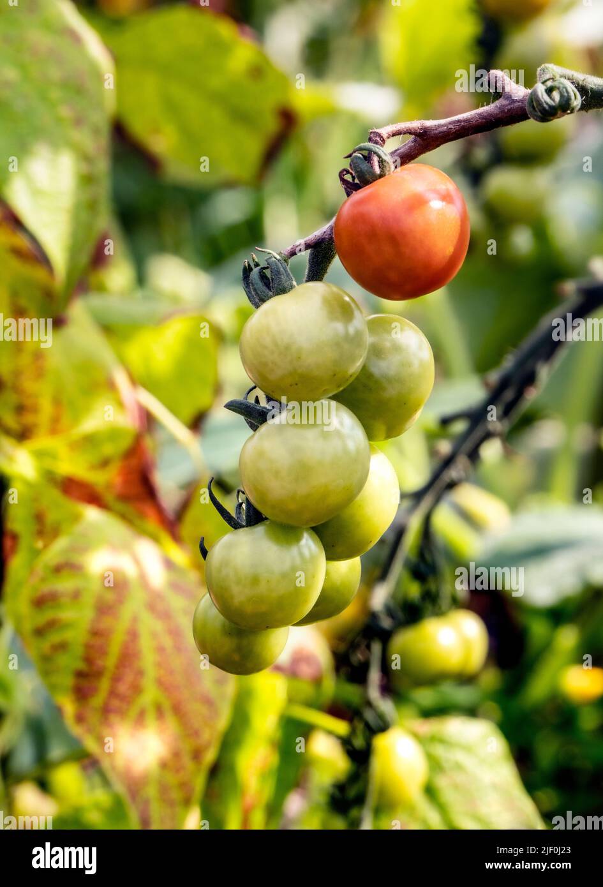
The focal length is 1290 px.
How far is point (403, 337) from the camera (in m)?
0.28
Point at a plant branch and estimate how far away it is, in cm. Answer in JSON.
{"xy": [459, 122], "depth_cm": 26.1}
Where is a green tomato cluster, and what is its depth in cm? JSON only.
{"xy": [311, 468], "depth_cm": 25.9}
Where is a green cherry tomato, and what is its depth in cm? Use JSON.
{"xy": [306, 462], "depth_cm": 25.9}
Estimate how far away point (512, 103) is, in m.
0.26
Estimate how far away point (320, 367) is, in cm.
25.9
